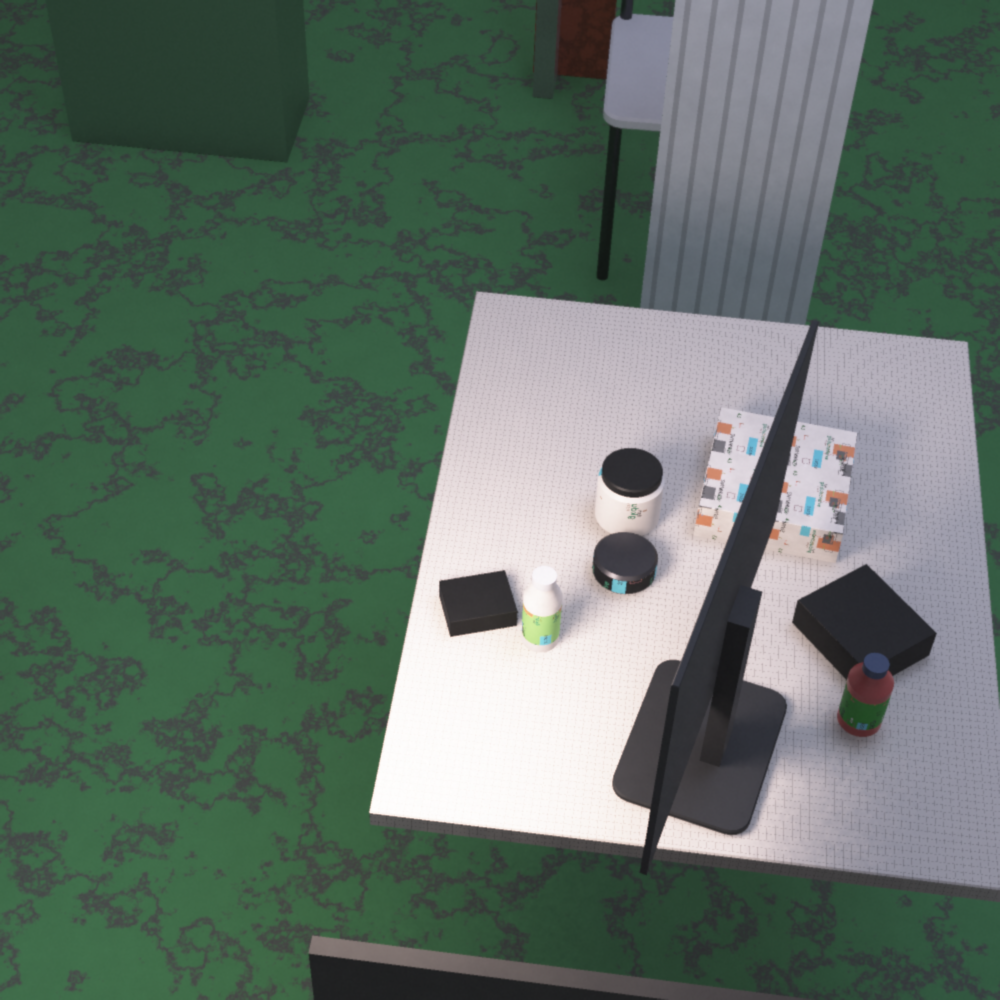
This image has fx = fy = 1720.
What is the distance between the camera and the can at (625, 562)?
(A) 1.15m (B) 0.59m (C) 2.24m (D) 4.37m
C
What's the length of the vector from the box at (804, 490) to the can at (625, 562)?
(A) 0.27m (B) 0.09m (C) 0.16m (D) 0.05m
A
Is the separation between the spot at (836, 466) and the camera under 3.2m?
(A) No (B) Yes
B
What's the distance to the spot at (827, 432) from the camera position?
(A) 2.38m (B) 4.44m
A
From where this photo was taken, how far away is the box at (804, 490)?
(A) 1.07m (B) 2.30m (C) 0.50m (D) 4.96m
B
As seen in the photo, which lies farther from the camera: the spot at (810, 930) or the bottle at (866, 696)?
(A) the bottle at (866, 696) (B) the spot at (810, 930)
B
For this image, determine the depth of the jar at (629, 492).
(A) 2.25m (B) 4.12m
A
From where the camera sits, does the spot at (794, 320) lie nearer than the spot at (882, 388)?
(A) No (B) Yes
A
